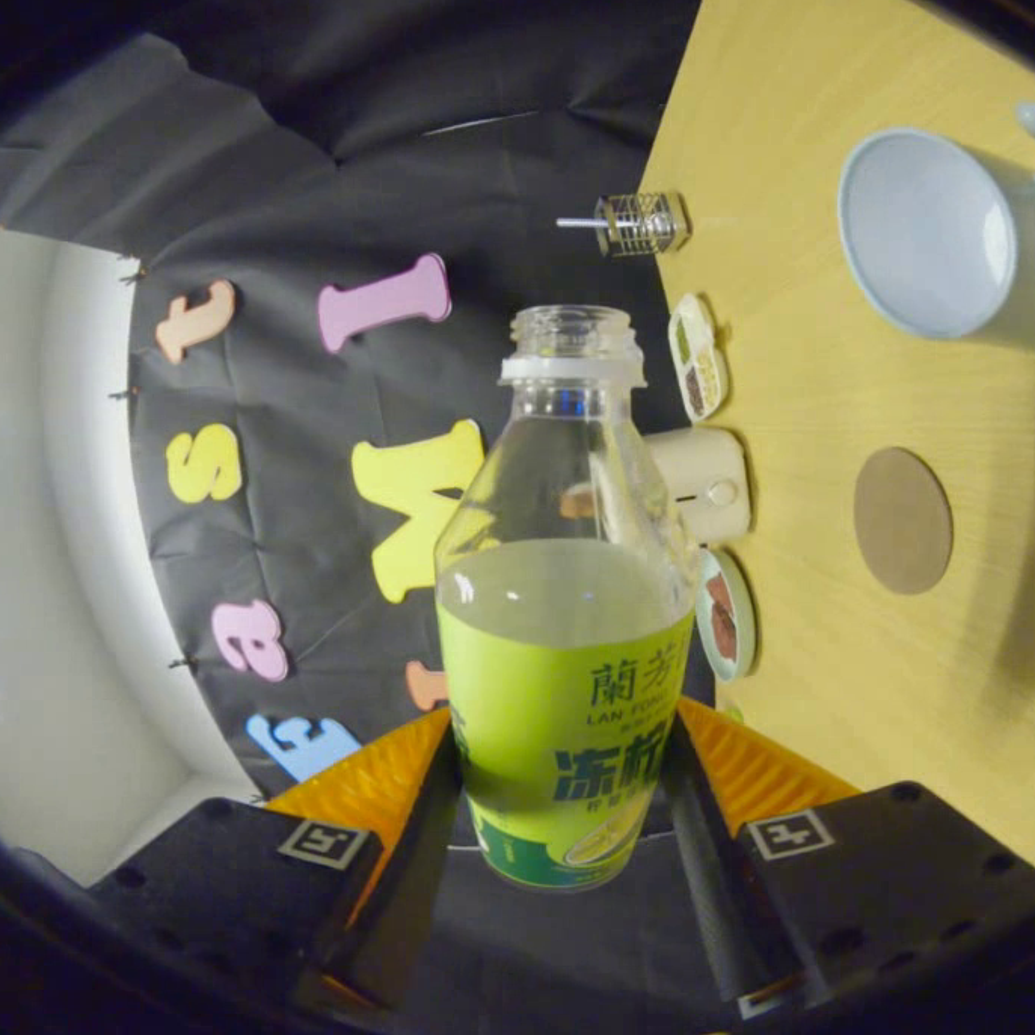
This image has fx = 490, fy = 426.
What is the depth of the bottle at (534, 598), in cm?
10.0
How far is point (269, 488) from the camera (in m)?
0.896
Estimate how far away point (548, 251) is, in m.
0.783
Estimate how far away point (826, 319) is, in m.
0.344
